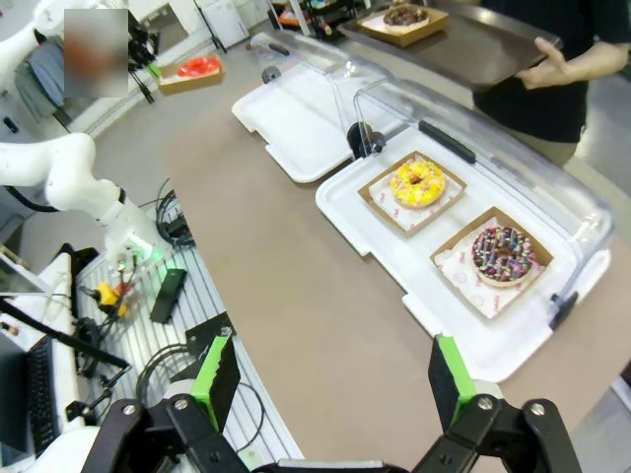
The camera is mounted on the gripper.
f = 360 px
If this photo were printed on thin paper and viewed from the back against a light, which side would the chocolate donut near (x=503, y=253) be on, right or left?
=> Left.
Scanning this image right to left, as in Arabic, would you reach the chocolate donut near (x=503, y=253) after or before the centre?
=> Before.
Pushing the yellow donut near (x=417, y=184) leftward: does that bring it nearer the image centre?
=> Yes.
